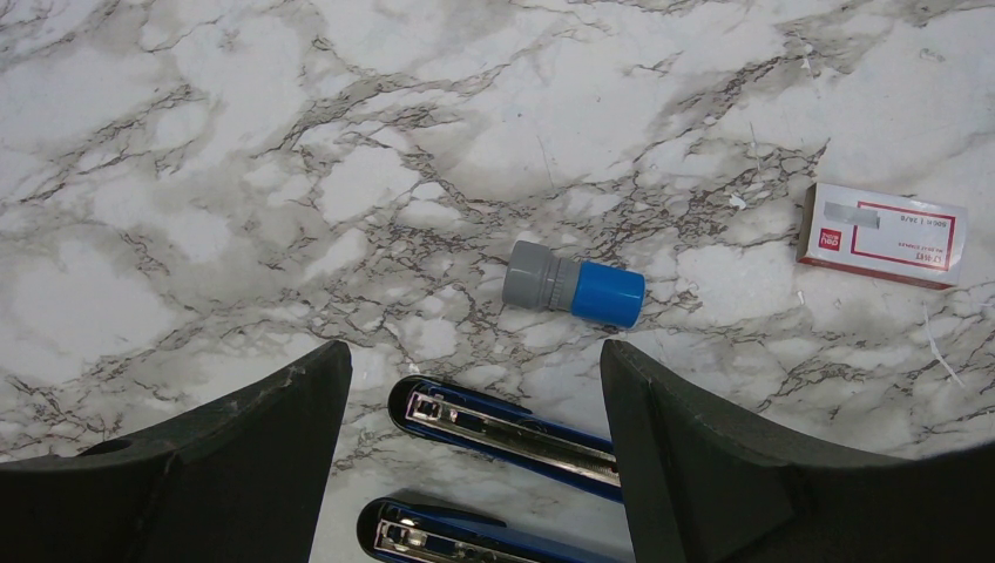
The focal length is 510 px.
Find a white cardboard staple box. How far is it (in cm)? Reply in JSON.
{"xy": [889, 237], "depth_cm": 24.1}
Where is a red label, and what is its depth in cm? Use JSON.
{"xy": [831, 237], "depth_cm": 24.3}
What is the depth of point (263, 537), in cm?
9.3
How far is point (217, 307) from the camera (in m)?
0.285
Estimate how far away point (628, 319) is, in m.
0.239
